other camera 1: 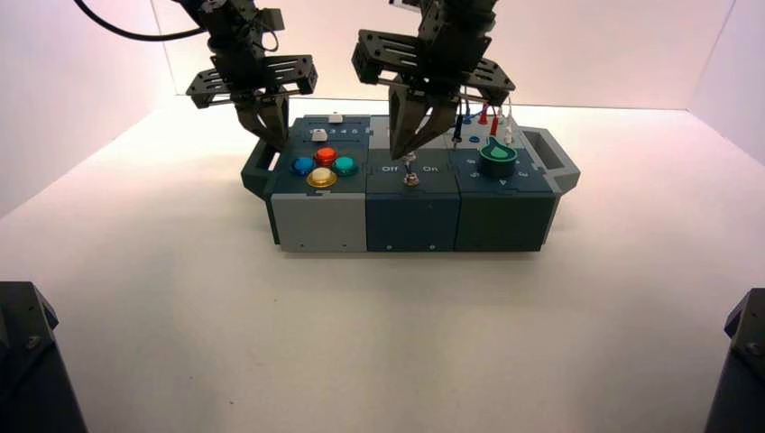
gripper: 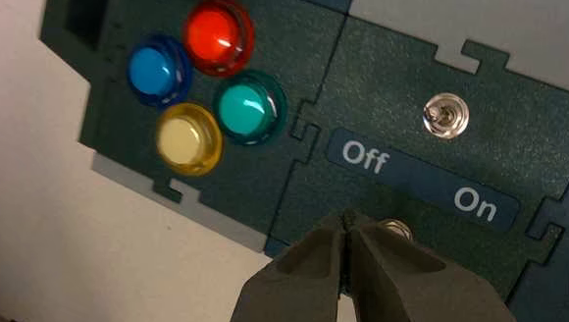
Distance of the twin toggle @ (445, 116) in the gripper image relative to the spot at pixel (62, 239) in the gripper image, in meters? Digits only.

0.321

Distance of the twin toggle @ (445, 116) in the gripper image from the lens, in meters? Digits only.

0.153

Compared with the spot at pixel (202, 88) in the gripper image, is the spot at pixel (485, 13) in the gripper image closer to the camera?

Yep

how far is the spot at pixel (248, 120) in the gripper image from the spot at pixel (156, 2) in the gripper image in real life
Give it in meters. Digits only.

0.071

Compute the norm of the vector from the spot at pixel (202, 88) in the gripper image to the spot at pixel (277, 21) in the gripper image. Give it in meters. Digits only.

0.045

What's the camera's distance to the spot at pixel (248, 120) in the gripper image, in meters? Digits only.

0.172

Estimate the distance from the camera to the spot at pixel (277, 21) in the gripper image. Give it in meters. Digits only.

0.171

